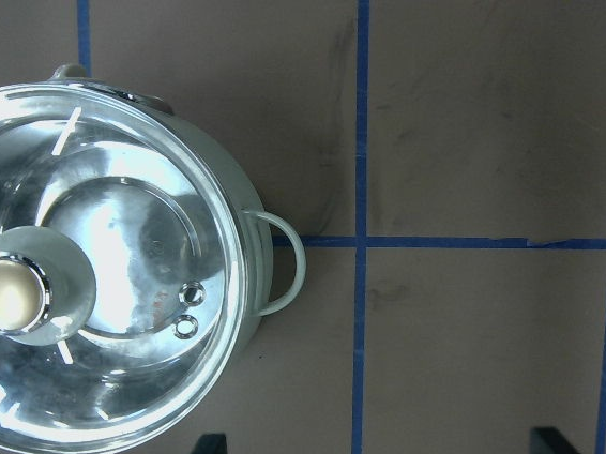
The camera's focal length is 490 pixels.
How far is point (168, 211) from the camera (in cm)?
40.5
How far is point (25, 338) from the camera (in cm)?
28.4
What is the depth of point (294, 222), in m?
0.46
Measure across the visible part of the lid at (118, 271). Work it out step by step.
True size ≈ 23.6 cm
Edge pixels: (118, 100), (118, 450)
Size in the image = 450 − 100 = 350 px
